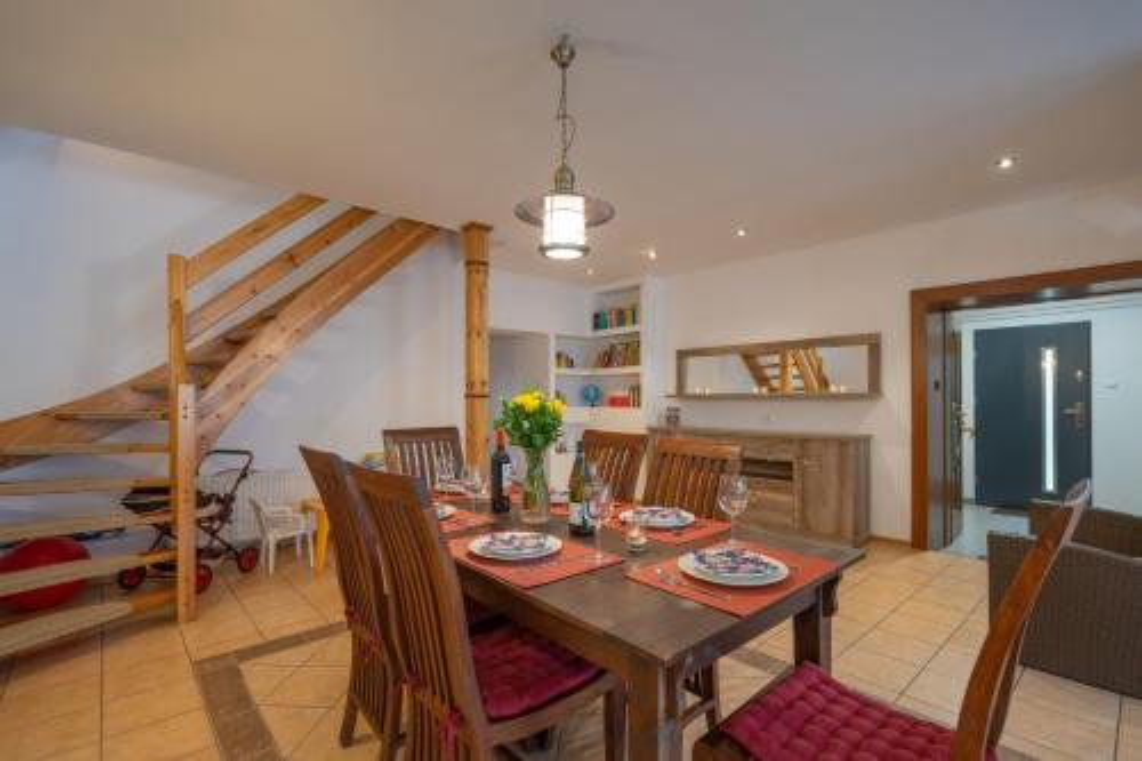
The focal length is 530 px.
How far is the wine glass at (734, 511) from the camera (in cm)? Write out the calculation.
Opposite edges: (741, 475), (728, 543)
Real size ≈ 22.0 cm
Size in pixels = sqrt((741 - 728)^2 + (543 - 475)^2) = 69 px
Distance = focal length * real size / size in pixels = 530 * 22.0 / 69 = 169.0 cm
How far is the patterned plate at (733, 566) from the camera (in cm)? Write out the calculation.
Opposite edges: (676, 562), (789, 573)
Real size ≈ 31.0 cm
Size in pixels = sqrt((789 - 676)^2 + (573 - 562)^2) = 114 px
Distance = focal length * real size / size in pixels = 530 * 31.0 / 114 = 144.1 cm
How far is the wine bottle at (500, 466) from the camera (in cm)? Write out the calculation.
Opposite edges: (500, 427), (500, 514)
Real size ≈ 35.2 cm
Size in pixels = 514 - 427 = 87 px
Distance = focal length * real size / size in pixels = 530 * 35.2 / 87 = 214.4 cm
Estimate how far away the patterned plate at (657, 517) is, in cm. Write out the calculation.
Opposite edges: (618, 516), (695, 519)
Real size ≈ 28.9 cm
Size in pixels = sqrt((695 - 618)^2 + (519 - 516)^2) = 77 px
Distance = focal length * real size / size in pixels = 530 * 28.9 / 77 = 198.9 cm
